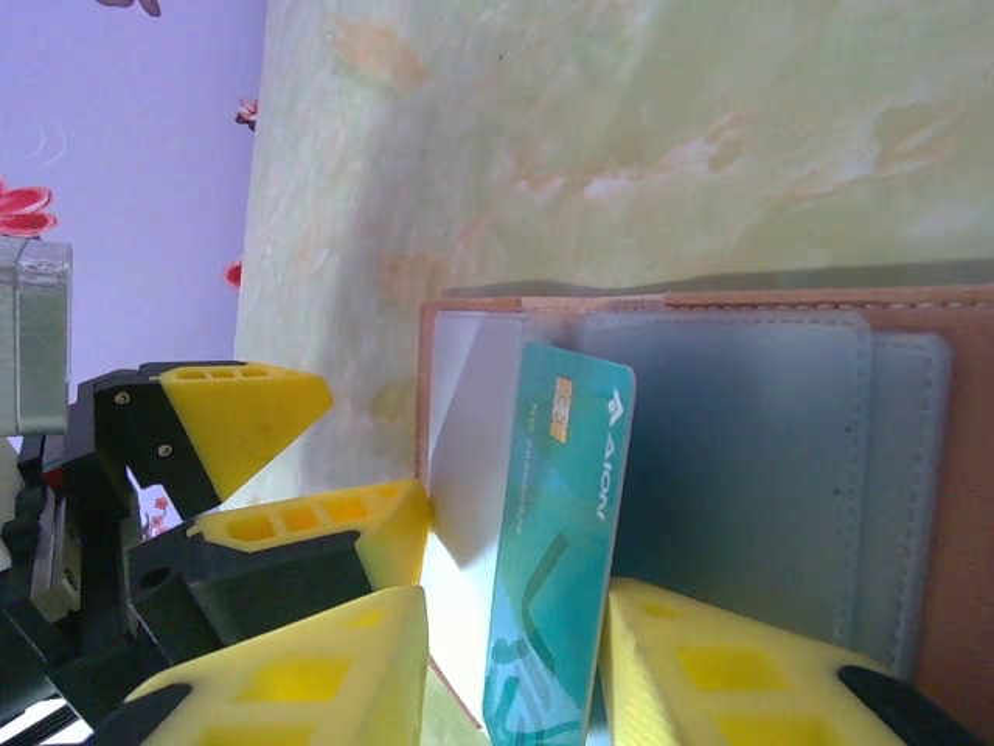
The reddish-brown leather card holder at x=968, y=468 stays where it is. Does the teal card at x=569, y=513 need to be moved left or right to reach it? Right
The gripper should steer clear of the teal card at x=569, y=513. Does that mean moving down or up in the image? Down
